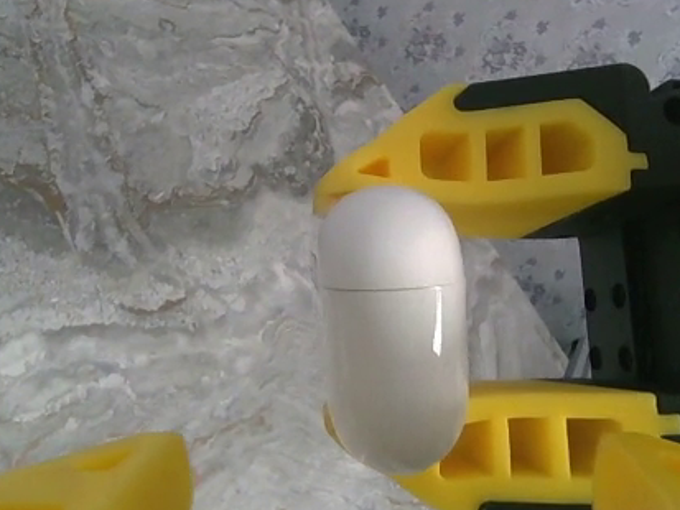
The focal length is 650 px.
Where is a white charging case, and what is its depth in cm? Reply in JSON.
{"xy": [391, 333], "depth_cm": 10.4}
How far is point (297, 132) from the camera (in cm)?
50.8
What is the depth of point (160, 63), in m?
0.431
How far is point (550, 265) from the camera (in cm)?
71.7
